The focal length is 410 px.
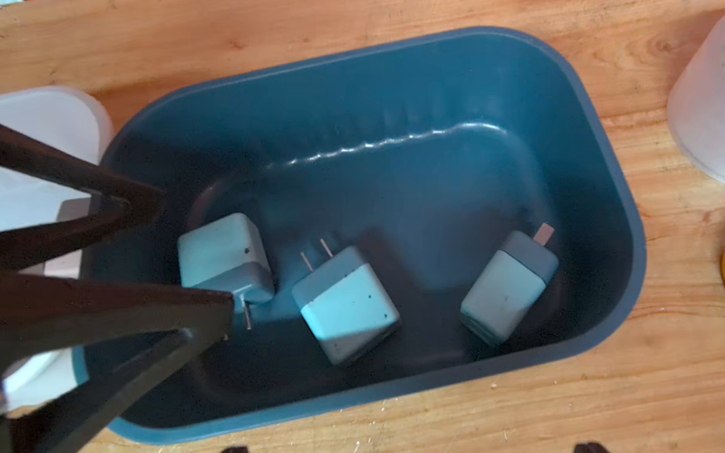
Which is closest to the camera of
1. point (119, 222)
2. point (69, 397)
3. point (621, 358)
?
point (69, 397)

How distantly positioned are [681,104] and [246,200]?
0.278m

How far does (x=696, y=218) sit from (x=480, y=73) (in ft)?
0.493

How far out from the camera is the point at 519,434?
19.4 cm

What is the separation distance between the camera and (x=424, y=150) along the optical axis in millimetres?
266

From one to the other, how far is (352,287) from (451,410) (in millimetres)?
79

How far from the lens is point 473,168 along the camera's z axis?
25.3 cm

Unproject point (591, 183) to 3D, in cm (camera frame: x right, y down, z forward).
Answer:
(11.2, -2.0, 18.7)

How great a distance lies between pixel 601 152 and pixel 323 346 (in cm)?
15.8

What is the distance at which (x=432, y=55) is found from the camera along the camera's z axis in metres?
0.226

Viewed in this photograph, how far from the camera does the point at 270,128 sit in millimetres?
256

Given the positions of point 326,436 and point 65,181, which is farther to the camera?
point 326,436

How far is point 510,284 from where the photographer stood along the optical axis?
18.0 cm

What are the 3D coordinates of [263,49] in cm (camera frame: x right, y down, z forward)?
(-7.6, -13.0, 33.4)

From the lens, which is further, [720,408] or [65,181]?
[720,408]

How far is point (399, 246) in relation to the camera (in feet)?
0.797

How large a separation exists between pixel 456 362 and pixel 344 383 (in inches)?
2.40

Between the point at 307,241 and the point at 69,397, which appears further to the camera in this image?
the point at 307,241

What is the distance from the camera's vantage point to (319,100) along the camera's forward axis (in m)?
0.245

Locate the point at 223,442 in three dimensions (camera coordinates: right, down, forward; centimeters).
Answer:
(-7.2, 10.7, 22.3)

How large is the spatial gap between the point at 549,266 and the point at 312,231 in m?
0.142

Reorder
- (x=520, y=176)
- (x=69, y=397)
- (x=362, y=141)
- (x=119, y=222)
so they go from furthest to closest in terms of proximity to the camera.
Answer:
(x=362, y=141)
(x=520, y=176)
(x=119, y=222)
(x=69, y=397)

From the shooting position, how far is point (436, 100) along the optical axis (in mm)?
251
